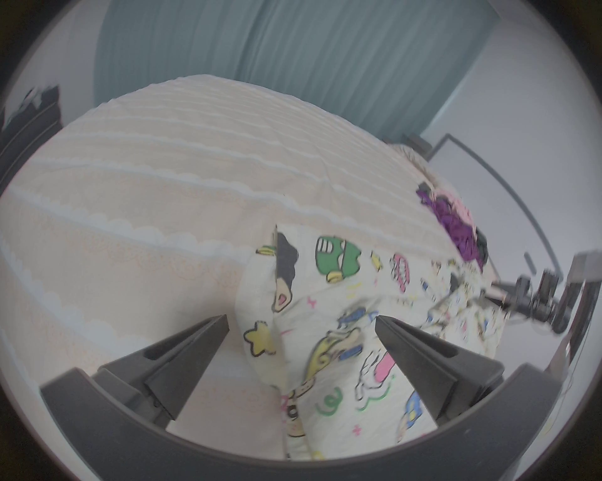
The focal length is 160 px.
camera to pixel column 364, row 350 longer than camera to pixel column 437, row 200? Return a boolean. False
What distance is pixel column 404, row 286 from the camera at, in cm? 17.7 cm
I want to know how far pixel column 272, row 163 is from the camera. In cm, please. 22.0 cm
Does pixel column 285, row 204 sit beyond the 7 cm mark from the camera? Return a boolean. True
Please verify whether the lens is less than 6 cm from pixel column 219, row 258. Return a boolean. False
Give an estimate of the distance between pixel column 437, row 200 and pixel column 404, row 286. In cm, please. 54.3 cm
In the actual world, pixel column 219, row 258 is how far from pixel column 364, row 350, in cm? 12.8 cm
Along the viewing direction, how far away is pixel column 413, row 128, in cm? 129.2 cm
